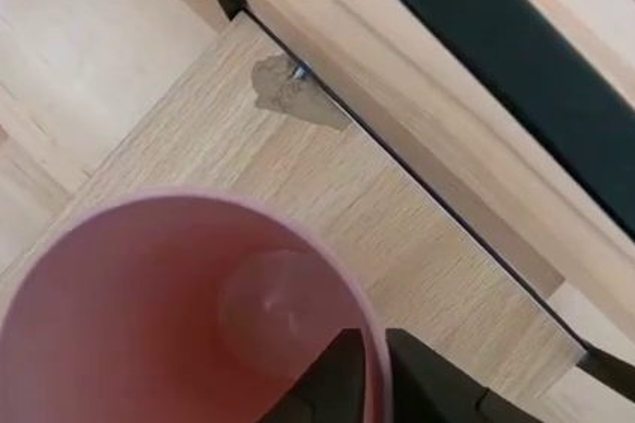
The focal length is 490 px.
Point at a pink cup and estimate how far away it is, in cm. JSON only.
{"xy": [184, 300], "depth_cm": 16.5}
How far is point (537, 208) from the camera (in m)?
0.238
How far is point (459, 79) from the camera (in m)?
0.238
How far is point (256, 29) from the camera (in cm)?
19.8
